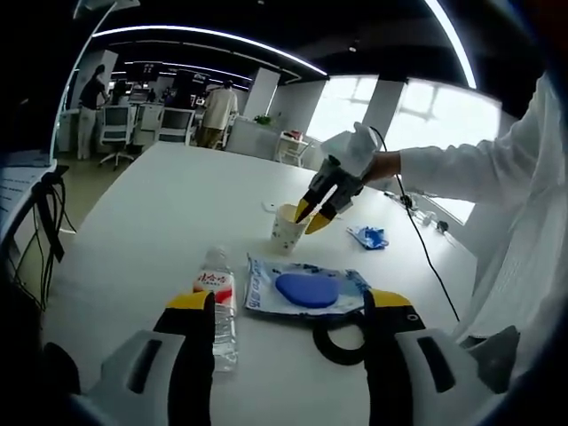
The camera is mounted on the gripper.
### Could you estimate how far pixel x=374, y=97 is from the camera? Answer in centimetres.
272.2 cm

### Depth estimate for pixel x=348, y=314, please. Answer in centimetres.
23.8 cm

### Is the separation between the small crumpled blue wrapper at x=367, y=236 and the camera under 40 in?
yep

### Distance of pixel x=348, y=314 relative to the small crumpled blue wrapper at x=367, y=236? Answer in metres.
0.356 m

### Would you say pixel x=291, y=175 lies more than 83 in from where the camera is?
nope

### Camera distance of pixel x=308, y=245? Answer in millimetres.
428 mm

